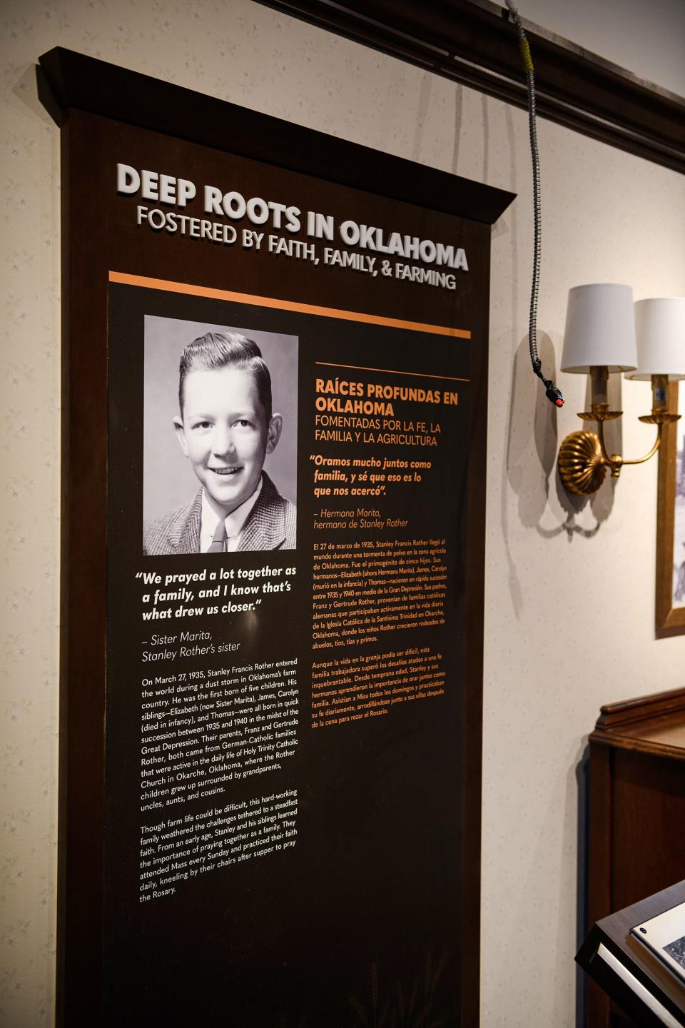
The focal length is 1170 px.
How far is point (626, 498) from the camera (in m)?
2.12
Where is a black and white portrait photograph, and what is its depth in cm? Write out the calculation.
Location: (219, 439)
Endpoints: (217, 326), (221, 552)
Size in pixels = √((221 − 217)² + (552 − 326)²) = 226 px
Physical size ≈ 29.0 cm
Distance = focal length × physical size / size in pixels = 1170 × 29.0 / 226 = 150.1 cm
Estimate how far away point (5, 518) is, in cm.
136.5
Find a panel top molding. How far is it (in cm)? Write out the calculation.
Location: (255, 133)
Endpoints: (37, 71), (505, 207)
Size in pixels = √((505 − 37)² + (207 − 71)²) = 487 px
Physical size ≈ 62.5 cm
Distance = focal length × physical size / size in pixels = 1170 × 62.5 / 487 = 150.2 cm
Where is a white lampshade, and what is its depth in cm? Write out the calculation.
Location: (600, 329)
Endpoints: (596, 366), (604, 283)
Size in pixels = √((604 − 596)² + (366 − 283)²) = 83 px
Physical size ≈ 13.3 cm
Distance = focal length × physical size / size in pixels = 1170 × 13.3 / 83 = 187.5 cm
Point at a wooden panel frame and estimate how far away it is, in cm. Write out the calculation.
Location: (88, 495)
Endpoints: (88, 1027), (210, 98)
Size in pixels = √((210 − 88)² + (1027 − 98)²) = 937 px
Physical size ≈ 112.1 cm
Distance = focal length × physical size / size in pixels = 1170 × 112.1 / 937 = 140.0 cm
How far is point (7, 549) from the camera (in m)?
1.37
